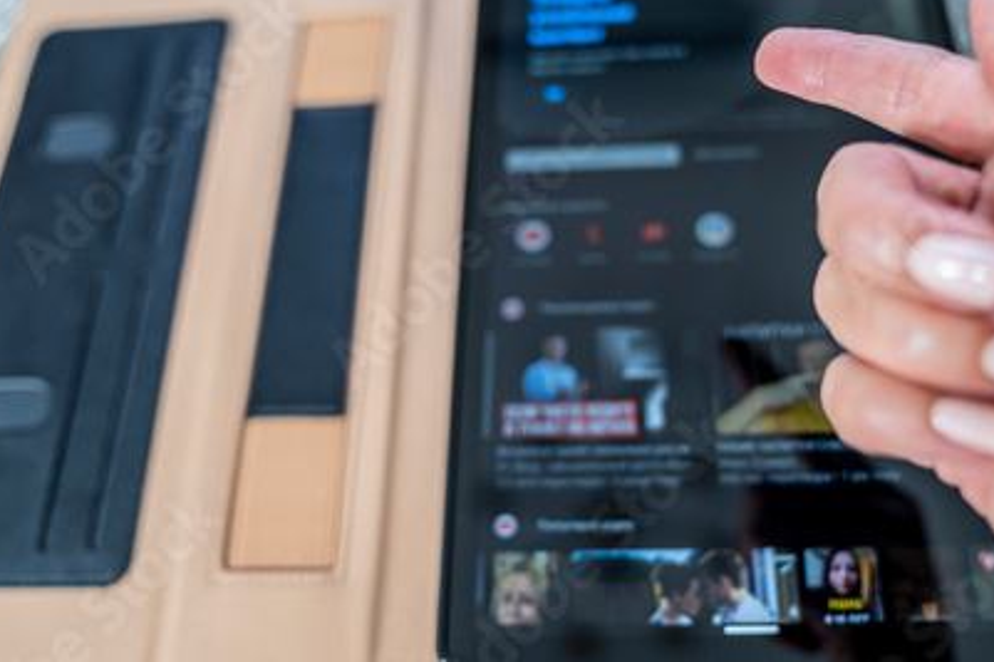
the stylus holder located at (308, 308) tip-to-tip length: 6.1 in.
